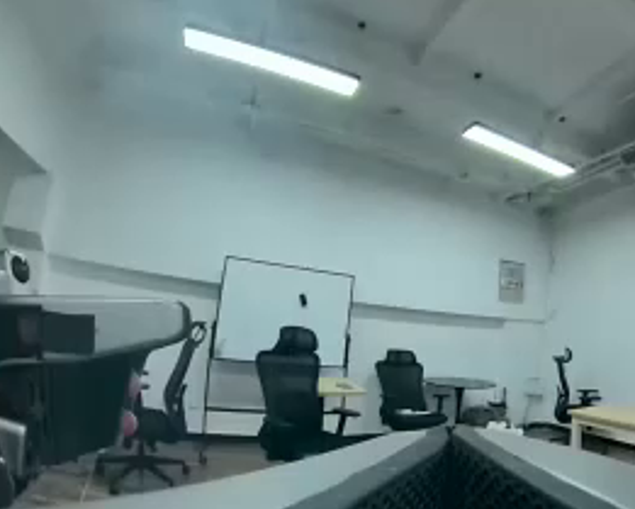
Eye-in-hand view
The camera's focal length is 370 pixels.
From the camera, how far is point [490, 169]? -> 401.4 centimetres
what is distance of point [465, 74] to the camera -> 297.3 centimetres
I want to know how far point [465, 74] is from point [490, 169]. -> 143.5 centimetres
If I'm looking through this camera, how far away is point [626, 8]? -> 156.9 centimetres
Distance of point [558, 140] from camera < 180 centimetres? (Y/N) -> N
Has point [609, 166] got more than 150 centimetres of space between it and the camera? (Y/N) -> Y
